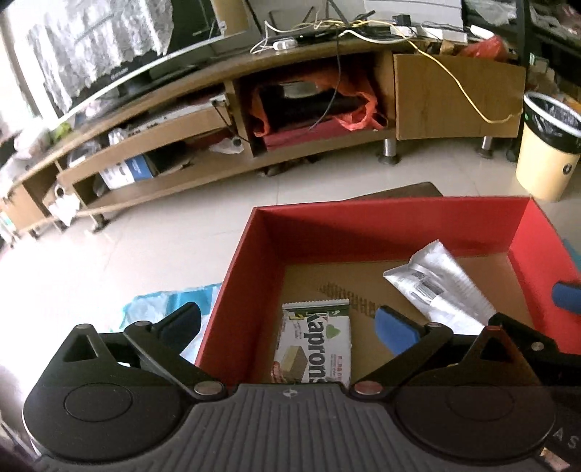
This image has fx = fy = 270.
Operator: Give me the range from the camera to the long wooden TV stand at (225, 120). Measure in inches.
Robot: ~22.6 in
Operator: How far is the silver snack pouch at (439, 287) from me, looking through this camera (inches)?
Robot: ~7.2 in
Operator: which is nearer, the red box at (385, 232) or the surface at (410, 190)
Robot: the red box at (385, 232)
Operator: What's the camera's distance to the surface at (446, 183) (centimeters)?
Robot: ~67.8 cm
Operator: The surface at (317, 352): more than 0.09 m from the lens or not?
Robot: yes
